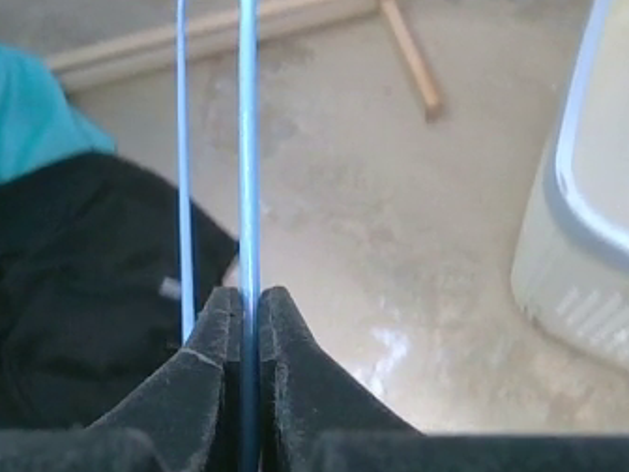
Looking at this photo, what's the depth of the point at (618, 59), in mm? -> Looks like 671 mm.
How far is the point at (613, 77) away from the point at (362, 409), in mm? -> I get 651 mm.
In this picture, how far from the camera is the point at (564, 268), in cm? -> About 46.7 cm from the camera.
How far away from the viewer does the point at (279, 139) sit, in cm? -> 65.4 cm from the camera.
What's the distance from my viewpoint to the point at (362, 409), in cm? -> About 8.7 cm.
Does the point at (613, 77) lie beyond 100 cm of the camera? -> No.
